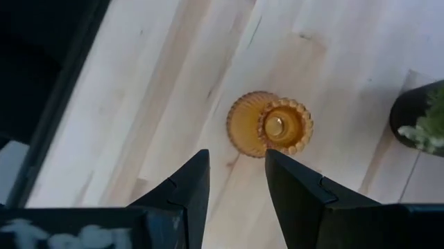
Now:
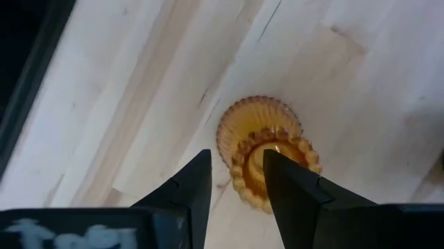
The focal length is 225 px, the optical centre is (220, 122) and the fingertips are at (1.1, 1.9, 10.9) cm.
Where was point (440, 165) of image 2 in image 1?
[389, 126]
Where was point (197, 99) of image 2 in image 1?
[204, 96]
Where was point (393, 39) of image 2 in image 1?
[343, 40]
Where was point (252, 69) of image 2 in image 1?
[245, 70]
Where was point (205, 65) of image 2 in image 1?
[209, 69]
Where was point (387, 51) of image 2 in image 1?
[340, 49]
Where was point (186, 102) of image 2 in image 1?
[196, 100]
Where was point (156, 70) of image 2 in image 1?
[169, 76]
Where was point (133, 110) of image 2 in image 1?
[152, 110]
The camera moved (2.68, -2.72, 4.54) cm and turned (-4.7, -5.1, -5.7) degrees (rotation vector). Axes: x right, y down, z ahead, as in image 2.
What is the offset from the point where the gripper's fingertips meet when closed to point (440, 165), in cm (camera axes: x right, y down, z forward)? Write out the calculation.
Match in image 1: (389, 126)
Lens distortion: small
With the camera's turn undone = (389, 126) rotated by (4.7, 5.1, 5.7) degrees = (422, 126)
Shift in y = 126 − 165 = -39 px
Pixels from centre = 126 − 122 = 4 px
Depth = (focal length × move down − pixels from centre × move ahead) ÷ shift = (225 × (-2.72) − 4 × 4.54) ÷ (-39) = (-612 − 18.16) ÷ (-39) = -630.16 ÷ (-39) = 16.2 cm
Right of the camera ≈ 16.1 cm
Down from the camera ≈ 3.2 cm
Offset = (right, down, depth) − fingertips = (16.1, 3.2, 16.2) − (1.1, 1.9, 10.9) = (15.0, 1.3, 5.3) cm
If I closed now, would that point be between the fingertips? no
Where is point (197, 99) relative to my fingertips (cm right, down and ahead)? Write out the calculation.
Match in image 1: (204, 96)
Lens distortion: small
With the camera's turn undone = (204, 96) rotated by (4.7, 5.1, 5.7) degrees = (228, 77)
Shift in x = 228 − 197 = 31 px
Pixels from centre = 228 − 220 = 8 px
Depth = (focal length × move right − pixels from centre × move ahead) ÷ shift = (225 × 2.68 − 8 × 4.54) ÷ 31 = (603 − 36.32) ÷ 31 = 566.68 ÷ 31 = 18.3 cm
Right of the camera = (x − centre x) × depth ÷ focal length = (197 − 220) × 18.3 ÷ 225 = -1.9 cm
Down from the camera = (y − centre y) × depth ÷ focal length = (99 − 122) × 18.3 ÷ 225 = -1.9 cm
Offset = (right, down, depth) − fingertips = (-1.9, -1.9, 18.3) − (1.1, 1.9, 10.9) = (-3.0, -3.8, 7.4) cm
If I closed now, would that point be between the fingertips? no
